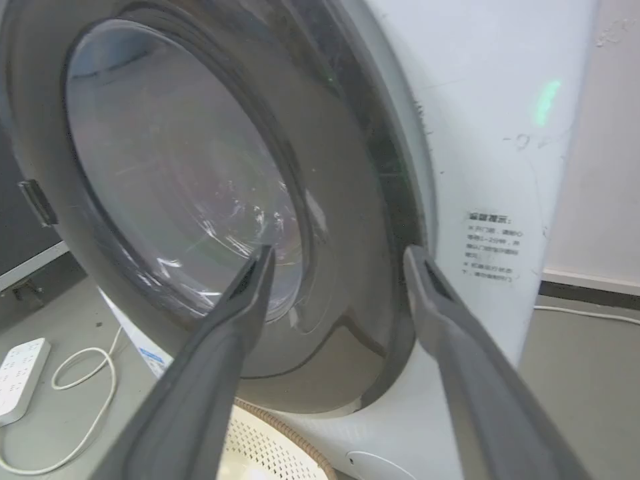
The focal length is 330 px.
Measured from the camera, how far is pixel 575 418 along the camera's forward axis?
0.52 metres

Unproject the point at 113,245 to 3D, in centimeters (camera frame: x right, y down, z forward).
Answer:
(-26.3, 0.6, 41.9)

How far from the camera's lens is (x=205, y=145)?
30.7 centimetres

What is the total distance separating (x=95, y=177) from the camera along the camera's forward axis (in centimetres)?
39.0

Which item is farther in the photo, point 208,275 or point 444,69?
point 208,275

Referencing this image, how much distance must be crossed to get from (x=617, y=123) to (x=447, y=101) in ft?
1.97

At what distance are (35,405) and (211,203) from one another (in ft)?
2.52

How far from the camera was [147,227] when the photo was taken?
0.42 meters

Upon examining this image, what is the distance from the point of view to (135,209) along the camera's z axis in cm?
40.7

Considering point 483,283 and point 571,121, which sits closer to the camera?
point 571,121

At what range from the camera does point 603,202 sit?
0.60 metres

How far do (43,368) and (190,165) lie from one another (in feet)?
2.80

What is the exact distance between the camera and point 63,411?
705 mm

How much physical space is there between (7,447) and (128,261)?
60.4 centimetres

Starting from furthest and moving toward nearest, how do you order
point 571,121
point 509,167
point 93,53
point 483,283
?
1. point 93,53
2. point 483,283
3. point 509,167
4. point 571,121

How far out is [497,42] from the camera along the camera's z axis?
0.14 m

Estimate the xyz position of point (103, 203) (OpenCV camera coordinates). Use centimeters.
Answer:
(-26.6, -4.6, 40.6)

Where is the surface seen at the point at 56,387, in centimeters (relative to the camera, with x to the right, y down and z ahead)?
(-62.0, 34.7, 76.2)

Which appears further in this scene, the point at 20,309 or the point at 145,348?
the point at 20,309

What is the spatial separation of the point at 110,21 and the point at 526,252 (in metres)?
0.32

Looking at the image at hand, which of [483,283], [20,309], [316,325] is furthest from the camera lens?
[20,309]

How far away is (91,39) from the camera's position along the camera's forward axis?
10.32 inches

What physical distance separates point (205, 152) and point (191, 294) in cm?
19.2
